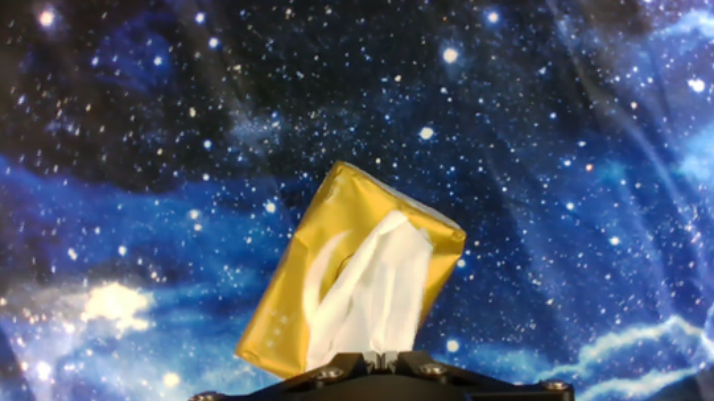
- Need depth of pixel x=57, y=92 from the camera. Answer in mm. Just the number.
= 407
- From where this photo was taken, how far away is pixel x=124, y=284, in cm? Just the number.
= 40.9
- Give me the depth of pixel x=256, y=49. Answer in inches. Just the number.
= 15.8
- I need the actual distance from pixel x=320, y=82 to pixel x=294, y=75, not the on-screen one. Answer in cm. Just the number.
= 1.7
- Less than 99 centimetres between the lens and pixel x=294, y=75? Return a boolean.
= true
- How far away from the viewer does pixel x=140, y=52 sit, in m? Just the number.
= 0.404
